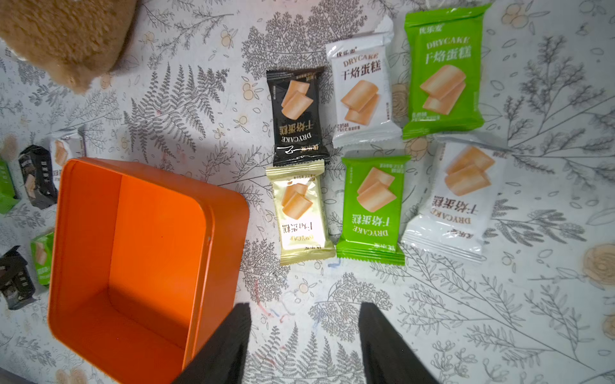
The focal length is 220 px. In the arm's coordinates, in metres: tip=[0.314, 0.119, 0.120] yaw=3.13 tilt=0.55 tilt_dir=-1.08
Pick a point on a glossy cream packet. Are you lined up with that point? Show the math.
Glossy cream packet: at (295, 180)
Spot straight below the gripper: (337, 256)
Gap right in the picture ≈ -0.035 m
Gap up in the picture ≈ 0.062 m
Picture right, in the arm's axes = (cos(yaw), sin(yaw)) = (cos(3.13), sin(3.13)) = (-1.000, 0.012)
Picture up, in the arm's axes = (-sin(yaw), cos(yaw)) = (-0.012, -1.000)
Move = gap right * picture right + gap up * picture up = -0.035 * (-1.000, 0.012) + 0.062 * (-0.012, -1.000) = (0.034, -0.062) m
Goal = tip + move = (0.314, 0.119) + (0.034, -0.062) = (0.348, 0.057) m
Distance to move = sqrt(0.034^2 + (-0.062)^2) = 0.071 m
Lined up (within 0.02 m)? 0.071 >= 0.02, so no
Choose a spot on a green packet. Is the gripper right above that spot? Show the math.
Green packet: at (445, 32)
Spot straight below the gripper: (337, 256)
Gap right in the picture ≈ 0.078 m
Gap up in the picture ≈ 0.159 m
Picture right, in the arm's axes = (cos(yaw), sin(yaw)) = (cos(3.13), sin(3.13)) = (-1.000, 0.012)
Picture up, in the arm's axes = (-sin(yaw), cos(yaw)) = (-0.012, -1.000)
Move = gap right * picture right + gap up * picture up = 0.078 * (-1.000, 0.012) + 0.159 * (-0.012, -1.000) = (-0.080, -0.158) m
Goal = tip + move = (0.314, 0.119) + (-0.080, -0.158) = (0.234, -0.039) m
Distance to move = sqrt((-0.080)^2 + (-0.158)^2) = 0.177 m
Lined up (within 0.02 m)? 0.177 >= 0.02, so no
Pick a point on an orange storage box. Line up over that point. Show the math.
Orange storage box: at (148, 244)
Spot straight below the gripper: (337, 256)
Gap right in the picture ≈ -0.229 m
Gap up in the picture ≈ -0.008 m, ignoring height (the point only appears above the landing spot because of the viewpoint)
Picture right, in the arm's axes = (cos(yaw), sin(yaw)) = (cos(3.13), sin(3.13)) = (-1.000, 0.012)
Picture up, in the arm's axes = (-sin(yaw), cos(yaw)) = (-0.012, -1.000)
Move = gap right * picture right + gap up * picture up = -0.229 * (-1.000, 0.012) + (-0.008) * (-0.012, -1.000) = (0.229, 0.005) m
Goal = tip + move = (0.314, 0.119) + (0.229, 0.005) = (0.543, 0.124) m
Distance to move = sqrt(0.229^2 + 0.005^2) = 0.229 m
Lined up before moving (within 0.02 m)? 0.229 >= 0.02, so no
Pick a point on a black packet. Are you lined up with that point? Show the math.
Black packet: at (298, 133)
Spot straight below the gripper: (337, 256)
Gap right in the picture ≈ -0.033 m
Gap up in the picture ≈ 0.099 m
Picture right, in the arm's axes = (cos(yaw), sin(yaw)) = (cos(3.13), sin(3.13)) = (-1.000, 0.012)
Picture up, in the arm's axes = (-sin(yaw), cos(yaw)) = (-0.012, -1.000)
Move = gap right * picture right + gap up * picture up = -0.033 * (-1.000, 0.012) + 0.099 * (-0.012, -1.000) = (0.032, -0.099) m
Goal = tip + move = (0.314, 0.119) + (0.032, -0.099) = (0.346, 0.020) m
Distance to move = sqrt(0.032^2 + (-0.099)^2) = 0.104 m
Lined up (within 0.02 m)? 0.104 >= 0.02, so no
